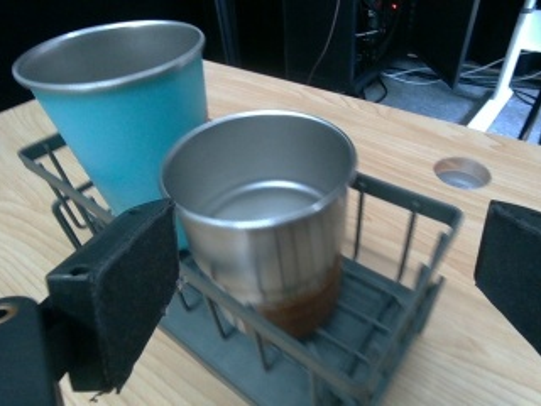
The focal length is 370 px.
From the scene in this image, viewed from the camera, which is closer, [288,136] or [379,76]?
[288,136]

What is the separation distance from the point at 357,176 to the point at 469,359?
12.9 centimetres

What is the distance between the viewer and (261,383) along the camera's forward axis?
19.2 centimetres

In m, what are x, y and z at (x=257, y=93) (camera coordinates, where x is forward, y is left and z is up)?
(0.496, 0.016, 0.147)

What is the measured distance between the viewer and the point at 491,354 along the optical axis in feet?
0.674

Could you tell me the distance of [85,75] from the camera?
0.204 m

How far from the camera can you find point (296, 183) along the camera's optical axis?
0.646ft

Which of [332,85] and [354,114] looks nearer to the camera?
[354,114]

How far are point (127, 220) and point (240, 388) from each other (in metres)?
0.147

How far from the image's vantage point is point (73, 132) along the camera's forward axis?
0.537ft

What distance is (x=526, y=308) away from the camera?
0.240ft

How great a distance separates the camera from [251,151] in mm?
190

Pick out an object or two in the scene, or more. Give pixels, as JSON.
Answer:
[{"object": "rack", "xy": [404, 254]}, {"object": "steel cup", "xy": [266, 217]}]

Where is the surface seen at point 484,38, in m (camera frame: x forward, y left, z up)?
(1.740, -1.053, 0.813)

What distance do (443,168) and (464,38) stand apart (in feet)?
4.320

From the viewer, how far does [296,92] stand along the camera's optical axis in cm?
48.9

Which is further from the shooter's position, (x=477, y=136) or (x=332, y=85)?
(x=332, y=85)

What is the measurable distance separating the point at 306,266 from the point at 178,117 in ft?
0.296
